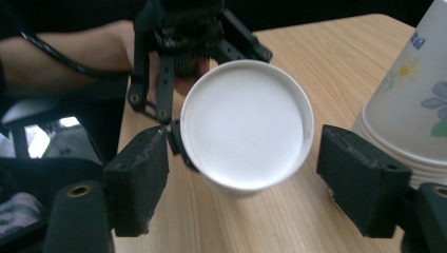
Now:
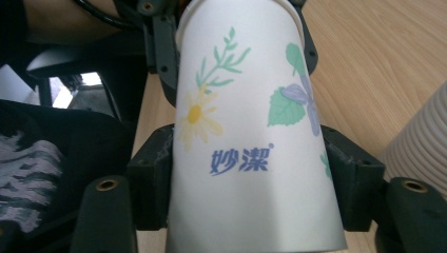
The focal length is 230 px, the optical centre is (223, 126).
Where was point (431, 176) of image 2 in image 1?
hidden
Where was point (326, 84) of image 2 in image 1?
hidden
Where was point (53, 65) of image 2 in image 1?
[29, 115]
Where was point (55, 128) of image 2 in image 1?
[33, 178]
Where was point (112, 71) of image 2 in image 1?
[90, 114]
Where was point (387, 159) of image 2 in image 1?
hidden
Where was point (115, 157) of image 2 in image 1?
hidden
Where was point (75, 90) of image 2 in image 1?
[52, 131]
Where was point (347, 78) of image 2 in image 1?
hidden
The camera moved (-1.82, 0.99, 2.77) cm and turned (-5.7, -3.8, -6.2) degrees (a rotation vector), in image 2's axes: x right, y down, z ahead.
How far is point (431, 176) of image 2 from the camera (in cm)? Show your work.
In image 1: hidden, so can't triangulate
Depth by eye ≈ 14.9 cm
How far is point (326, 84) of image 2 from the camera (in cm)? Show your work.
In image 1: hidden, so can't triangulate
Depth by eye ≈ 28.8 cm
